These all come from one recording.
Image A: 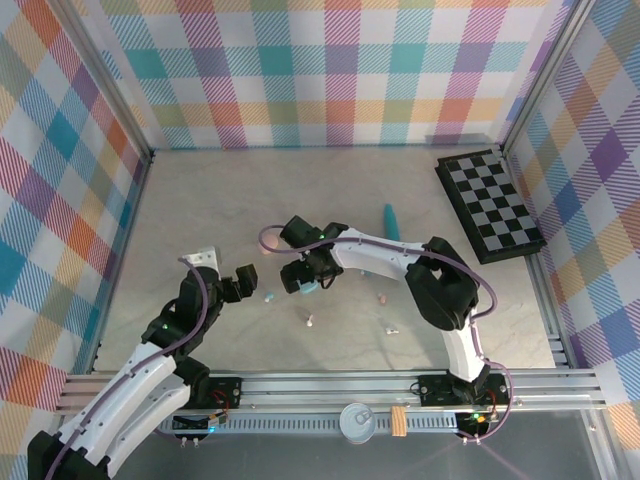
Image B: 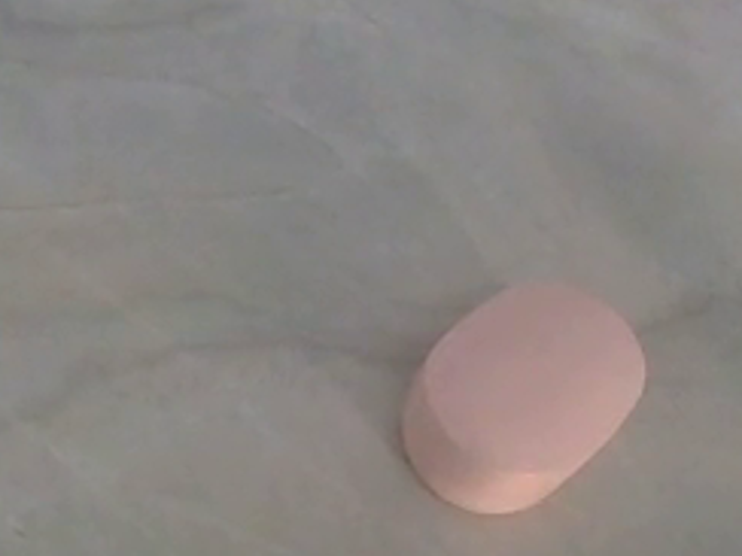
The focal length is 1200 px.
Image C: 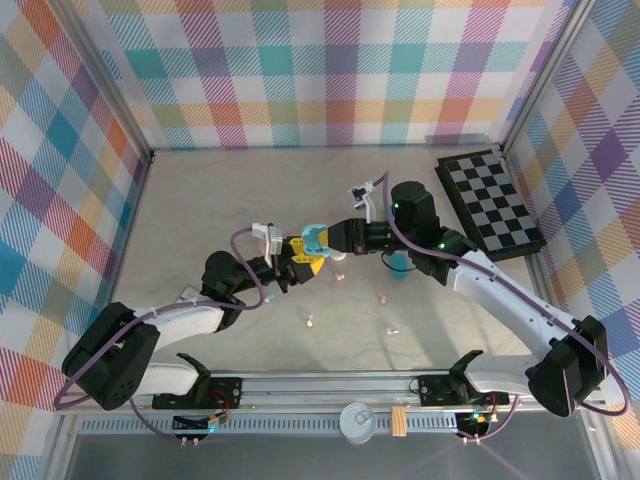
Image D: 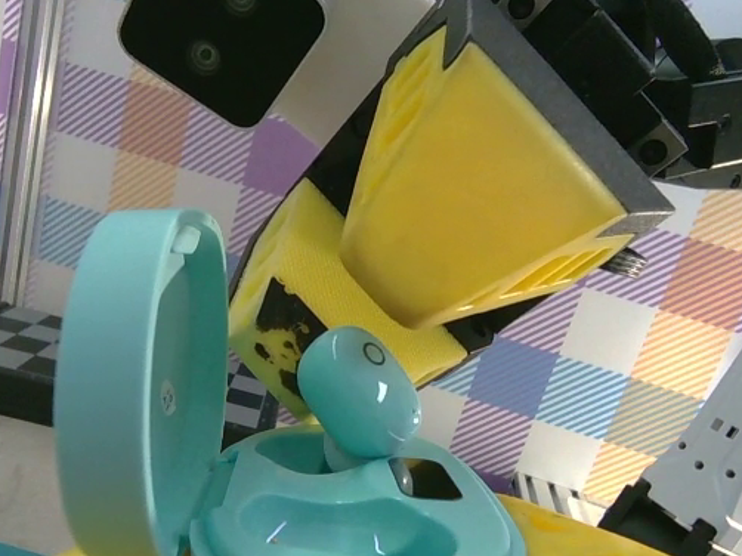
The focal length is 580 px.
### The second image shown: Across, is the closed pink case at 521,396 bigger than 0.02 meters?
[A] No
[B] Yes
[B] Yes

